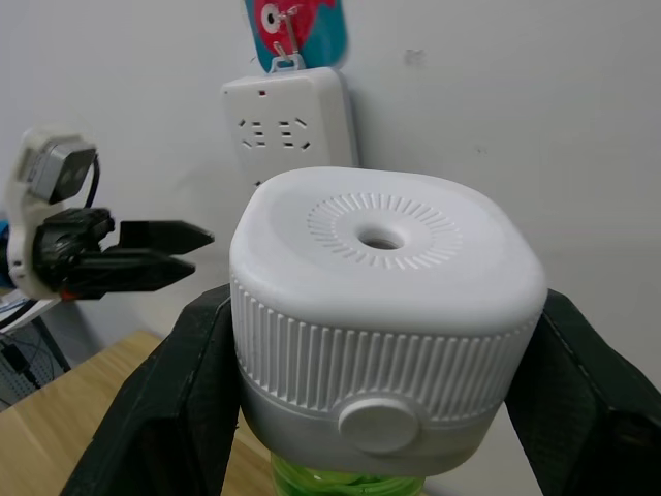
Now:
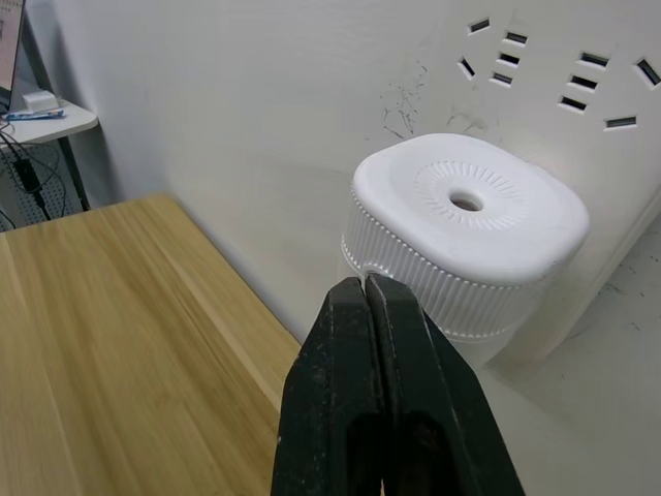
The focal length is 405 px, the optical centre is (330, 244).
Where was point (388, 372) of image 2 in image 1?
on the gripper
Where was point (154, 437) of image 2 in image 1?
out of view
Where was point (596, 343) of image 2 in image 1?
hidden
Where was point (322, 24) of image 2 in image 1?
[200, 187]
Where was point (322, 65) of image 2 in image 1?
[209, 209]
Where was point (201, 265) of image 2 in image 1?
hidden
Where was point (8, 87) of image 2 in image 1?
out of view
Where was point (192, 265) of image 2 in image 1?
hidden
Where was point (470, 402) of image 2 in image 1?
on the gripper
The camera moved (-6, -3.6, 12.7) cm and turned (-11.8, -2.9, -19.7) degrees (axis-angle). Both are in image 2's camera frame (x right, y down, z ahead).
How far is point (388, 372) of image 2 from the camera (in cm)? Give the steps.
Match in image 1: it moves with the camera, so can't triangulate
Estimated depth ≈ 6.5 cm
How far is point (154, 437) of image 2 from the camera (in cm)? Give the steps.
Match in image 1: out of view, so can't triangulate
Estimated depth ≈ 29.2 cm
